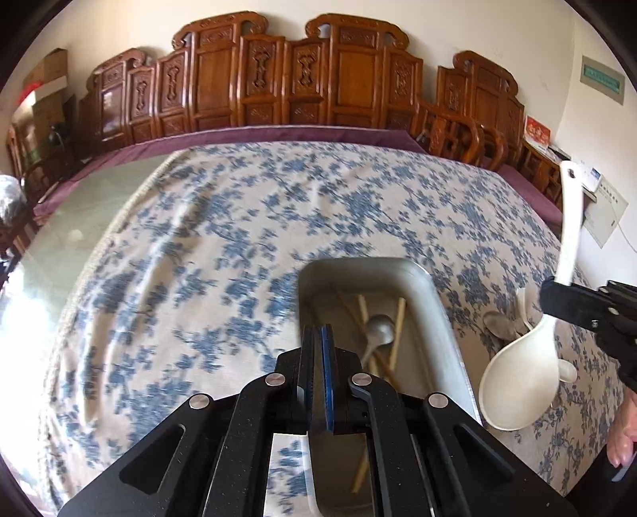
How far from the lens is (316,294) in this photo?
0.24 metres

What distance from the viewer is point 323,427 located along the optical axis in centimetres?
16.7

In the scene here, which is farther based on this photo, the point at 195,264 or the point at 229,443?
the point at 195,264

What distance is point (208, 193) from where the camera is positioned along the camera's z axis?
0.38 meters

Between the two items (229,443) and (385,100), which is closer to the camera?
(229,443)

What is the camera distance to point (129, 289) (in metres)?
0.24

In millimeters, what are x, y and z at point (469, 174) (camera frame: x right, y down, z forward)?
(417, -266, 547)

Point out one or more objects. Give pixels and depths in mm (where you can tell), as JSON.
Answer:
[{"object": "ladle", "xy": [522, 382]}, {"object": "metal spoon", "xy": [378, 328], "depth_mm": 230}, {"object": "metal tray", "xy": [440, 318], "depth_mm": 187}, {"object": "blue-flowered tablecloth", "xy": [239, 247], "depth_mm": 294}]

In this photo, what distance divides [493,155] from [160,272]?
3.530 feet

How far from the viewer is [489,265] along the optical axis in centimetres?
30.7

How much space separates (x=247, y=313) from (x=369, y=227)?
0.657 ft

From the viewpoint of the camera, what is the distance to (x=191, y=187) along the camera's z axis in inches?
15.46

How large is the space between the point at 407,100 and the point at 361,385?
4.476 ft

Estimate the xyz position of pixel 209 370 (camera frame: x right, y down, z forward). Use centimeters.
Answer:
(-9.8, 9.0, 19.1)

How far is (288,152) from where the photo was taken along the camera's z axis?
504mm

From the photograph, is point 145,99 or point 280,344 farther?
point 145,99

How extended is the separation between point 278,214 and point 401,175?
292 millimetres

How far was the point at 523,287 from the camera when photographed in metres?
0.28
